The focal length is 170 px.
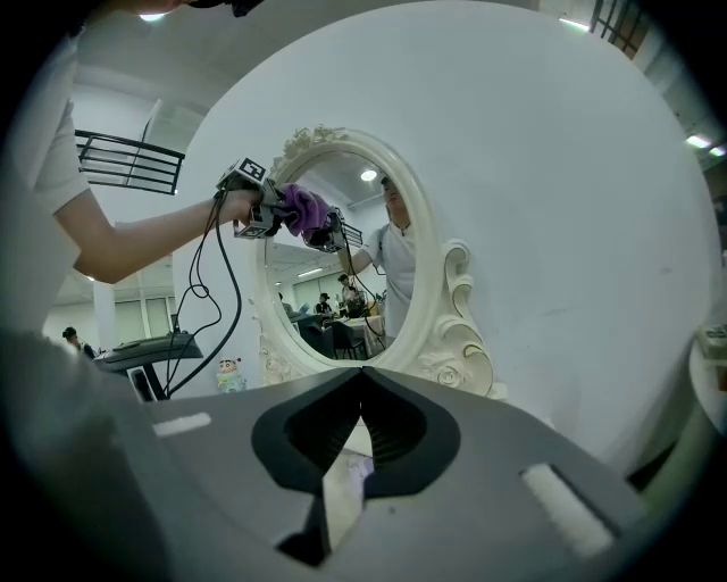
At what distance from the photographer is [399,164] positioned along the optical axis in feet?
0.94

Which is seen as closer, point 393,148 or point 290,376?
point 393,148

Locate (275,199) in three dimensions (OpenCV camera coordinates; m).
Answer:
(-0.184, -0.184, 0.318)

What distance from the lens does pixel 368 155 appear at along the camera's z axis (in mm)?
317

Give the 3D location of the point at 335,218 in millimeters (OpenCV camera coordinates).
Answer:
(-71, -177, 429)

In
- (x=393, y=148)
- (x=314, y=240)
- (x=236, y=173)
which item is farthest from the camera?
(x=314, y=240)

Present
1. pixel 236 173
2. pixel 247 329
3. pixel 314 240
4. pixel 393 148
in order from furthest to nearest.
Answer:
pixel 247 329 > pixel 314 240 > pixel 393 148 > pixel 236 173

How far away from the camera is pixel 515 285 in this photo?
25.0 cm

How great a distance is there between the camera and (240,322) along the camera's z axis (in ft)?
1.86

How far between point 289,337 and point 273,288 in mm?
164

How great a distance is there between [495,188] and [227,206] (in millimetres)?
493

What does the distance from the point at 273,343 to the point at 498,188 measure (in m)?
0.68

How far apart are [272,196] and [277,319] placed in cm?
34.9

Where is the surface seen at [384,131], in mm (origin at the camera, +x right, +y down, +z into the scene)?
(50, -355, 313)

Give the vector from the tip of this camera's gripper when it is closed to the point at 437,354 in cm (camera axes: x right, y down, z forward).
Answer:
(14.5, 7.1, 18.3)

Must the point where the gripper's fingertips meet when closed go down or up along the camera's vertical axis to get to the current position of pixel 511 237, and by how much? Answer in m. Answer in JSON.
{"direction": "up", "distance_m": 0.142}

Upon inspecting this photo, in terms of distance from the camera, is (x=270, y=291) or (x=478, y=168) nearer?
(x=478, y=168)

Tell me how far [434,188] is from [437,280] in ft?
0.59

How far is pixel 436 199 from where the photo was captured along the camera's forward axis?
291mm

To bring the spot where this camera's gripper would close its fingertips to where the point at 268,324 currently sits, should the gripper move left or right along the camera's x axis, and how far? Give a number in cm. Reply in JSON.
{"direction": "left", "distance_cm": 28.1}

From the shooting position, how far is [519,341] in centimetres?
24.9

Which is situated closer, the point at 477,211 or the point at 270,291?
the point at 477,211

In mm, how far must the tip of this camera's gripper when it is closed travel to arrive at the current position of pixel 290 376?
476

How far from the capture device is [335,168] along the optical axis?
0.39 m

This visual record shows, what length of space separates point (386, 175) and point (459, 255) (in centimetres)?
21.2

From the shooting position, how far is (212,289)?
2.171 ft

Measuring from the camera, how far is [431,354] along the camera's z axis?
29.5 cm
